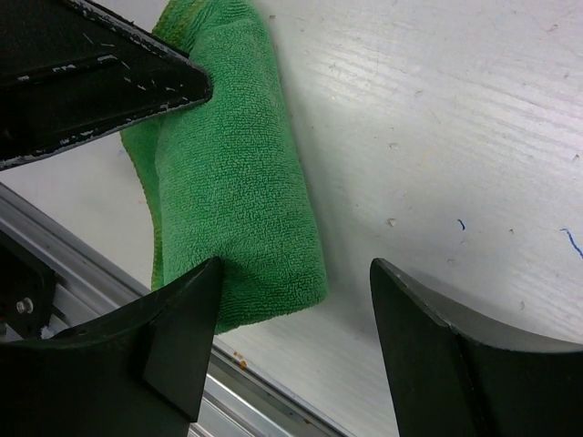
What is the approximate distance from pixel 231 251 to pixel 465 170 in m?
0.106

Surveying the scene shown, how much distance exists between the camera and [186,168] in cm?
14.9

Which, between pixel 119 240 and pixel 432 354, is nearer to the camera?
pixel 432 354

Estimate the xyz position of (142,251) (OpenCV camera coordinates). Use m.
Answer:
(-0.109, 0.019, 0.248)

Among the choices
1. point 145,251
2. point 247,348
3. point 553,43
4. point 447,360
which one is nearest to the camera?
point 447,360

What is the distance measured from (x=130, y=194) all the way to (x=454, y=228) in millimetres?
206

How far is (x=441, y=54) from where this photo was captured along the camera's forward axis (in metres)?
0.154

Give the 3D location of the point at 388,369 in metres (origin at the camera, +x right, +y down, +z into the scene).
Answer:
(0.031, 0.050, 0.123)

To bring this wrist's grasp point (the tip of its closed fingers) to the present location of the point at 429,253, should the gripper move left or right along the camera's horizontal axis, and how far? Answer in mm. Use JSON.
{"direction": "right", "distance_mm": 62}

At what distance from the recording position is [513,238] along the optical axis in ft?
0.492

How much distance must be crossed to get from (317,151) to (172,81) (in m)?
0.076

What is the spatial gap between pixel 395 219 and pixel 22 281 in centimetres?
31.2

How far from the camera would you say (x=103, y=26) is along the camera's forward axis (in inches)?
4.78

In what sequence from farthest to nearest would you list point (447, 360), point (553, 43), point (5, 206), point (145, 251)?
point (5, 206) → point (145, 251) → point (553, 43) → point (447, 360)

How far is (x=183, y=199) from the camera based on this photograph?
0.148 metres

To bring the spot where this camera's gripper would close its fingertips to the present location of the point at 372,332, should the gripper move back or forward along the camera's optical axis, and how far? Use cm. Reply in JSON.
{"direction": "forward", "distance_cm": 3.3}

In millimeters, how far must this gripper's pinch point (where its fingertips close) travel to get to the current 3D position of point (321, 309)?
54

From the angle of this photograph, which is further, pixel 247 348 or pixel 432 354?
pixel 247 348

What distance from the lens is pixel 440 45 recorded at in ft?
0.504

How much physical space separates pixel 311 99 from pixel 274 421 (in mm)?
186

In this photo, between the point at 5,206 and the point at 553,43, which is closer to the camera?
the point at 553,43

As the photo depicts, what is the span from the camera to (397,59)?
16.2 cm

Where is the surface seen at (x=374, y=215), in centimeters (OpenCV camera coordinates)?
(3.7, -0.4, 17.5)

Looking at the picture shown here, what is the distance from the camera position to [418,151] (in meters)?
0.162

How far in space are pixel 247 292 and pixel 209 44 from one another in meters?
0.108

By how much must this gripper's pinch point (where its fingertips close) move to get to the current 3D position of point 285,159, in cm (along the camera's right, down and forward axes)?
(-0.4, -4.6, 0.5)

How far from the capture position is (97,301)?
276 millimetres
